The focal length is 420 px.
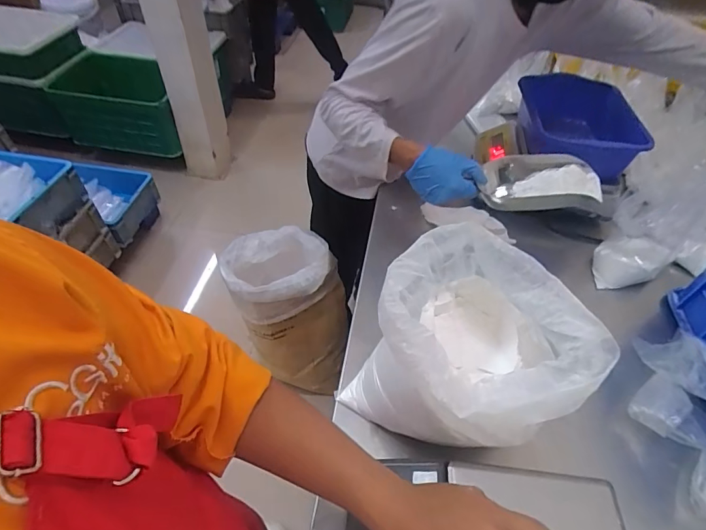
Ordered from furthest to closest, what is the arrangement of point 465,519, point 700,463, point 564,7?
point 564,7 → point 700,463 → point 465,519

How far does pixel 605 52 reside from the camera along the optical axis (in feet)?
3.113

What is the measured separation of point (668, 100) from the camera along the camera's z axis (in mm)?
1066

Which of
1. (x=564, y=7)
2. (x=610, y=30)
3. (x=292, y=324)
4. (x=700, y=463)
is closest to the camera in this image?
(x=700, y=463)

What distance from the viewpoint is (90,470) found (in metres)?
0.202

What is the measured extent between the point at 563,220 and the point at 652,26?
1.401 ft

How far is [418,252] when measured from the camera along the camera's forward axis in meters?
0.495

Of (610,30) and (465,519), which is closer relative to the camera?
(465,519)

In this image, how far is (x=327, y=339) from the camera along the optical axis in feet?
4.527

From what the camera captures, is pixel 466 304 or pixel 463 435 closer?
pixel 463 435

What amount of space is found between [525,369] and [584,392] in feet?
0.284

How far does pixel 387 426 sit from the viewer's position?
611 mm

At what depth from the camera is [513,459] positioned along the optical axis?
52.5cm

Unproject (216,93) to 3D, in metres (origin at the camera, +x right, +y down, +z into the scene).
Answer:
(-0.761, -0.958, 2.325)

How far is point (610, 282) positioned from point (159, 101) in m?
2.231

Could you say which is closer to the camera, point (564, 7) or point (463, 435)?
point (463, 435)

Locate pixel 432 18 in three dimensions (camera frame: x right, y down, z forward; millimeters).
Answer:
(124, -384, 651)

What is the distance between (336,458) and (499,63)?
0.771m

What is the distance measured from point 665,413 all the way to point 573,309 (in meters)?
0.339

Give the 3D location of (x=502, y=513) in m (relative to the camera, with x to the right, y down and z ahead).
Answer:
(0.128, 0.213, 0.356)

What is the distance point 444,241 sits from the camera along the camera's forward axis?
50.7 cm

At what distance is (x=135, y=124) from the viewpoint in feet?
7.675

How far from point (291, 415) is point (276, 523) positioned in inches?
11.83
